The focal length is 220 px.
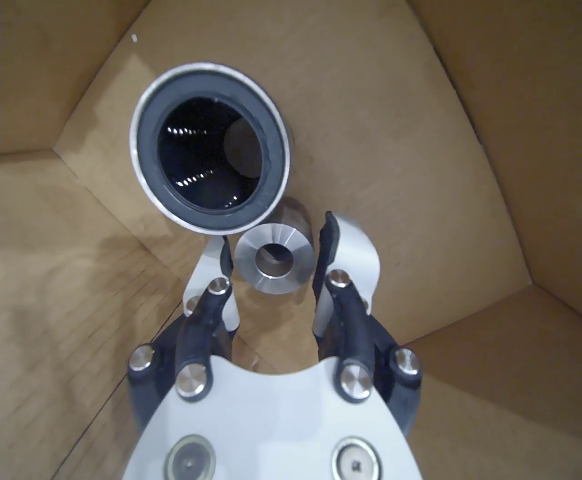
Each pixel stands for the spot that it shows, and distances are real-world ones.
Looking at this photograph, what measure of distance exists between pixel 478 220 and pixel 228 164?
0.16m

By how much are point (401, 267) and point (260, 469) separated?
5.47 inches

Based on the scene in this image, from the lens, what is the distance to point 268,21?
102 mm

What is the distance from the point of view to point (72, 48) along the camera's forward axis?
0.09 metres

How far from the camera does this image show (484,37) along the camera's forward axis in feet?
0.23

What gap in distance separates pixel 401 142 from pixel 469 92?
0.124 feet

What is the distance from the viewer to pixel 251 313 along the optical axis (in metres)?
0.18

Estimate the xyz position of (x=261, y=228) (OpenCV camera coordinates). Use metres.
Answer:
(-0.009, -0.001, 0.093)

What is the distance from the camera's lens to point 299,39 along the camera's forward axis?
104 millimetres

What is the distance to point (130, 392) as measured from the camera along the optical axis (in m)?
0.07

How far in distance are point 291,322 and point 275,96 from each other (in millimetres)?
161

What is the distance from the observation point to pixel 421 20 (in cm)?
9.3

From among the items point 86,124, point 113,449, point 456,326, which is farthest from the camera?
point 456,326

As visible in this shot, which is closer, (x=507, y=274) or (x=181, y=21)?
(x=181, y=21)

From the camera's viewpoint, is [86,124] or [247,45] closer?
[247,45]

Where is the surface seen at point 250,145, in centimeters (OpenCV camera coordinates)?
(-1.9, -5.1, 12.6)

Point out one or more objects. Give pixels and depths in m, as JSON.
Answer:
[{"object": "small steel cylinder", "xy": [275, 263], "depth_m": 0.102}, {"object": "larger metal tube", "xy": [208, 153], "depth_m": 0.104}]

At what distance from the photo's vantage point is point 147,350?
2.83 inches
